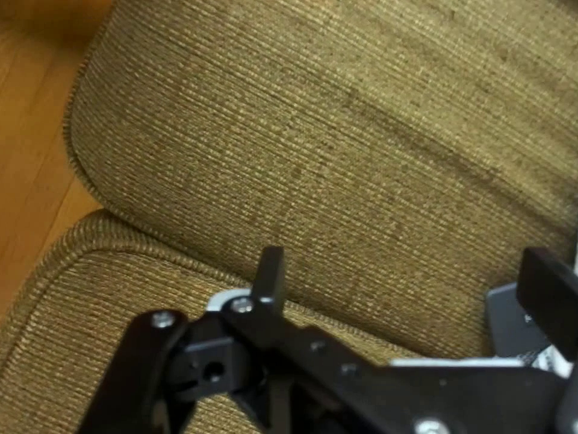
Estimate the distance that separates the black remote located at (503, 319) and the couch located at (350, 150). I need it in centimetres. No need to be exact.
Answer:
14
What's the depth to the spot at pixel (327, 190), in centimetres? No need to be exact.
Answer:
26
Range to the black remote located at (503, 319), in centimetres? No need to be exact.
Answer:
26
